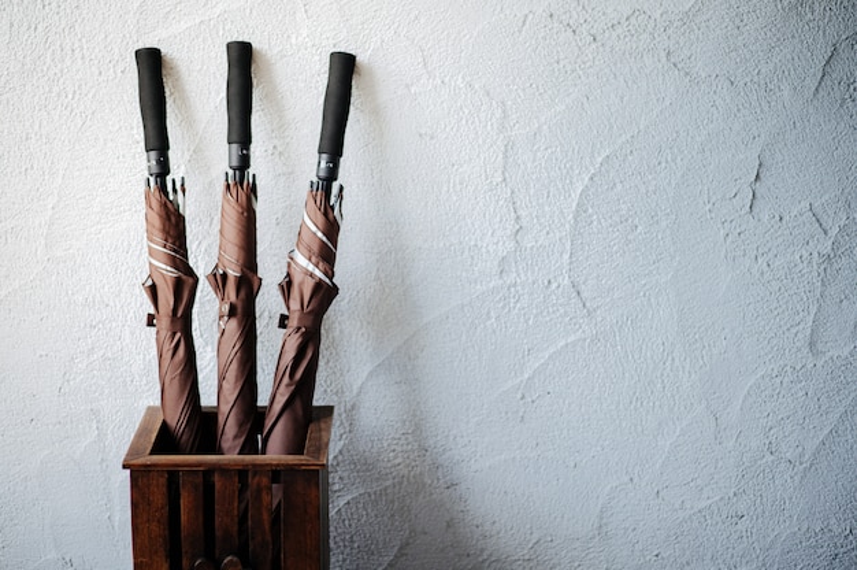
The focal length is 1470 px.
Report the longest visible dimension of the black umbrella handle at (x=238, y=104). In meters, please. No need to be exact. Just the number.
0.2

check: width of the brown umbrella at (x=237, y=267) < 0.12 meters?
yep

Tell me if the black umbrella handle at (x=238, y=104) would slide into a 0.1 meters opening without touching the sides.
yep

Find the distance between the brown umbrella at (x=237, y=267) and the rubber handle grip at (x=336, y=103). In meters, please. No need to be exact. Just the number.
0.3

